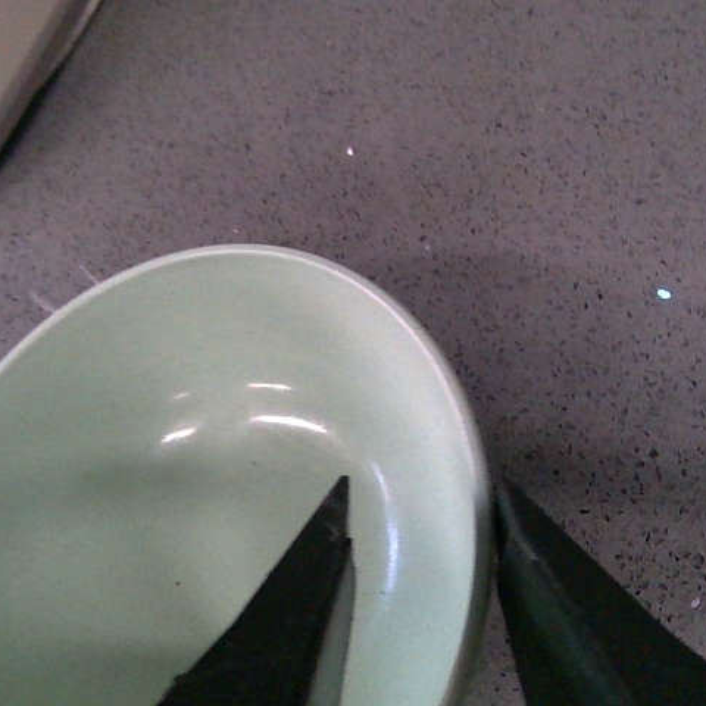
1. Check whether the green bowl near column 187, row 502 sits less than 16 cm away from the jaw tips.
yes
